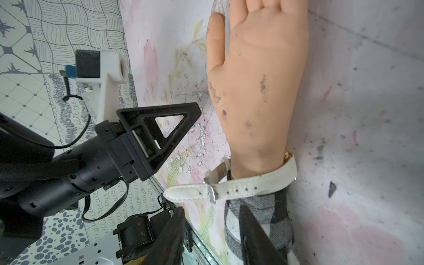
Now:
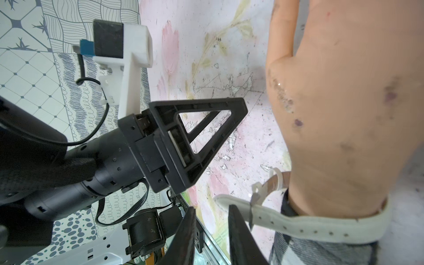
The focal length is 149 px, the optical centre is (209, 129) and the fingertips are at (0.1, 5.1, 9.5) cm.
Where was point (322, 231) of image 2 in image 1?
[240, 189]
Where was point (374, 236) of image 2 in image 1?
[277, 186]
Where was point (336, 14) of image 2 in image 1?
[240, 35]
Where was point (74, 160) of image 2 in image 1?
[60, 160]
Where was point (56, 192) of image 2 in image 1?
[45, 189]
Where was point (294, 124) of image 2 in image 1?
[222, 114]
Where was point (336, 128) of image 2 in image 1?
[242, 114]
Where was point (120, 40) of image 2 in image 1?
[97, 64]
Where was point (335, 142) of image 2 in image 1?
[242, 122]
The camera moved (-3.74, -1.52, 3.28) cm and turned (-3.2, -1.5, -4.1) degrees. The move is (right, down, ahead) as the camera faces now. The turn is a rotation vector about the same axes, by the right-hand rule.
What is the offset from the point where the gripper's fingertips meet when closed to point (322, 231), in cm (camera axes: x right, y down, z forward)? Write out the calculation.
Same point in image 1: (240, 189)
Lens distortion: small
Without the rotation = (240, 189) rotated by (3.2, 1.5, 4.1) degrees = (239, 182)
Disparity in x = 239 − 322 = -83 px
Pixels from centre = 239 − 209 = 30 px
Depth = (focal length × move right − pixels from centre × move ahead) ÷ disparity = (149 × (-3.74) − 30 × 3.28) ÷ (-83) = (-557.26 − 98.4) ÷ (-83) = -655.66 ÷ (-83) = 7.9 cm
Right of the camera ≈ 6.0 cm
Down from the camera ≈ 5.1 cm
Offset = (right, down, depth) − fingertips = (6.0, 5.1, 7.9) − (0.1, 5.1, 9.5) = (5.9, 0.0, -1.6) cm
Between the fingers? no
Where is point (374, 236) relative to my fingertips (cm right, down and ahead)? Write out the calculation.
Same point in image 1: (277, 186)
Lens distortion: small
Without the rotation = (277, 186) rotated by (3.2, 1.5, 4.1) degrees = (276, 182)
Disparity in x = 276 − 374 = -98 px
Pixels from centre = 276 − 209 = 67 px
Depth = (focal length × move right − pixels from centre × move ahead) ÷ disparity = (149 × (-3.74) − 67 × 3.28) ÷ (-98) = (-557.26 − 219.76) ÷ (-98) = -777.02 ÷ (-98) = 7.9 cm
Right of the camera ≈ 8.8 cm
Down from the camera ≈ 5.3 cm
Offset = (right, down, depth) − fingertips = (8.8, 5.3, 7.9) − (0.1, 5.1, 9.5) = (8.7, 0.2, -1.6) cm
Between the fingers? no
